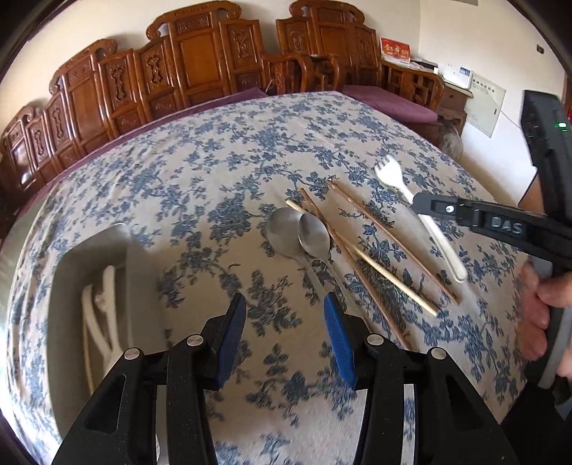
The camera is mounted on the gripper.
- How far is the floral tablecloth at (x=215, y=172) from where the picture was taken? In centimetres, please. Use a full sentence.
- Along the camera's viewing axis, the floral tablecloth at (x=215, y=172) is 29.5cm out.
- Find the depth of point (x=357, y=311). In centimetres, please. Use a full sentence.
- The image puts point (x=357, y=311) at a depth of 16.7cm.
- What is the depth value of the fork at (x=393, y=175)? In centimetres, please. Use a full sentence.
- The camera sees the fork at (x=393, y=175) at a depth of 18.3cm.
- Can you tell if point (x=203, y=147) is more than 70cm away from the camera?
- no
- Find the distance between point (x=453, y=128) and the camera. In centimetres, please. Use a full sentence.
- Point (x=453, y=128) sits 108.5cm from the camera.
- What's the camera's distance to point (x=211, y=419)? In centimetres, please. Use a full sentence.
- Measured from the camera, point (x=211, y=419) is 11.6cm away.
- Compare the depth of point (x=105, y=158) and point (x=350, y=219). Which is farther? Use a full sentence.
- In this photo, of point (x=105, y=158) and point (x=350, y=219), the more distant one is point (x=105, y=158).
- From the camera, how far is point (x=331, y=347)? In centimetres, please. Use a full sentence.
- From the viewpoint of this photo, point (x=331, y=347) is 15.1cm away.
